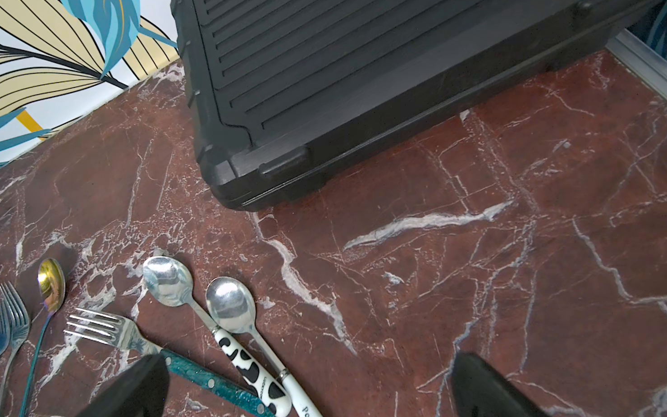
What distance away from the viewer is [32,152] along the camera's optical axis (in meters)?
0.414

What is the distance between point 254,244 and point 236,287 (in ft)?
0.137

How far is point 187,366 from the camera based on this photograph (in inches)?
9.81

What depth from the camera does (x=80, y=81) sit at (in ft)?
1.320

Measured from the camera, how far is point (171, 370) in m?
0.252

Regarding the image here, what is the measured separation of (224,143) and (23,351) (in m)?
0.328

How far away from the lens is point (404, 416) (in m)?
0.214

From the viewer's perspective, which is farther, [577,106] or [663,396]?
[577,106]

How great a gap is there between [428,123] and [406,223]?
0.254 ft

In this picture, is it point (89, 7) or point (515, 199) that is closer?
point (515, 199)

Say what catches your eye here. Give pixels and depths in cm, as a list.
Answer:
- red marble table [537, 257]: 22.5 cm
- cow-print spoon [242, 353]: 23.9 cm
- Pochacco spoon [301, 400]: 22.0 cm
- teal-handled fork [189, 366]: 24.8 cm

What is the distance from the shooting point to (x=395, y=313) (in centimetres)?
23.5

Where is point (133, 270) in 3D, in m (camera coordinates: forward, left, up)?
(0.305, 0.211, -0.061)

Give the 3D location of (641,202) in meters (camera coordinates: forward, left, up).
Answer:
(0.222, -0.204, 0.005)

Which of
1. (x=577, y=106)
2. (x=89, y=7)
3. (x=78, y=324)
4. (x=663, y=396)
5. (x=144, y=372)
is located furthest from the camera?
(x=89, y=7)

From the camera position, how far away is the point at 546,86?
0.261 meters

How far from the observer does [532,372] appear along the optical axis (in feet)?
0.678

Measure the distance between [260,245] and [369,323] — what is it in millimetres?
115
